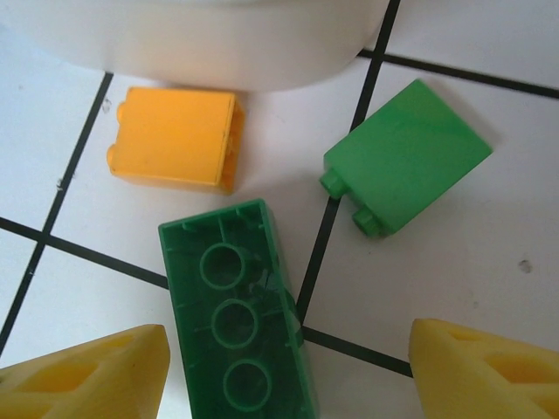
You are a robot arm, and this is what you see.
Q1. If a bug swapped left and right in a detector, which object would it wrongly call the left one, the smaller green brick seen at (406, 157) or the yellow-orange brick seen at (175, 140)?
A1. The smaller green brick.

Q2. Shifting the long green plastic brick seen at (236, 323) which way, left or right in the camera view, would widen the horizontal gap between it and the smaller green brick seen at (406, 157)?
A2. Left.

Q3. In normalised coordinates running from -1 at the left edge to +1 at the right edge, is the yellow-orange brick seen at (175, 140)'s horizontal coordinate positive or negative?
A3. Negative.

